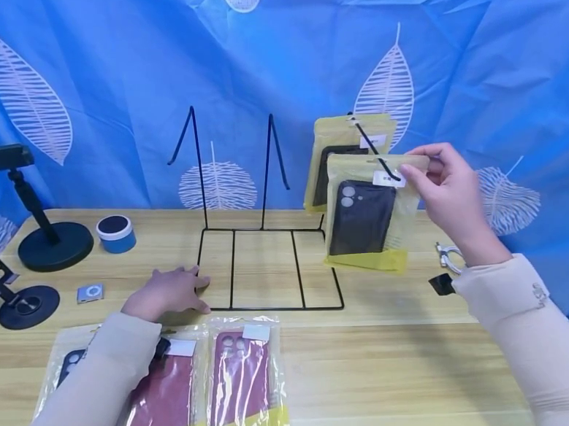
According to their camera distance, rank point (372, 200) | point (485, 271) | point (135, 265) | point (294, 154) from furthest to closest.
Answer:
point (294, 154) → point (135, 265) → point (372, 200) → point (485, 271)

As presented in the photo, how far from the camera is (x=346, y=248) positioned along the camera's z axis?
20.19 inches

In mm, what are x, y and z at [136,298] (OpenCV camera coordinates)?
(-190, 122, 420)

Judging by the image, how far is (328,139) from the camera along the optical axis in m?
0.536

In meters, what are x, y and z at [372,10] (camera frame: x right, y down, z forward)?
(0.133, -0.342, 0.534)

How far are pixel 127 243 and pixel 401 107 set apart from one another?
0.589 m

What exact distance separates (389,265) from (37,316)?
557mm

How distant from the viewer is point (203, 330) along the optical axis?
51.4 centimetres

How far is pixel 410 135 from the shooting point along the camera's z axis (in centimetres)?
69.0

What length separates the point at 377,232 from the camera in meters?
0.487

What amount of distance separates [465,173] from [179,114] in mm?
464

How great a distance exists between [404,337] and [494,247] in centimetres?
24.4

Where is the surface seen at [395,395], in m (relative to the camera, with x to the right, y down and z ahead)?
(0.151, 0.276, 0.469)

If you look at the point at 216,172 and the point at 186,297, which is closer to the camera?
the point at 186,297

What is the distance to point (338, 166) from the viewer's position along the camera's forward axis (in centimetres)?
45.6

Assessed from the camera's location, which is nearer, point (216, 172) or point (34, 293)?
point (34, 293)

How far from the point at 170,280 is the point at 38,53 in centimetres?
44.0

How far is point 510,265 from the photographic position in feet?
1.258

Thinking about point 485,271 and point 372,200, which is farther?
point 372,200

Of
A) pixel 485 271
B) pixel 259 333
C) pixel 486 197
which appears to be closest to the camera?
pixel 485 271

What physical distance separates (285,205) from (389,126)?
331 millimetres

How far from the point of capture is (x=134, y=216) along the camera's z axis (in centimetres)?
71.9

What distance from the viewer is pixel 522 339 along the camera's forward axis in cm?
38.7
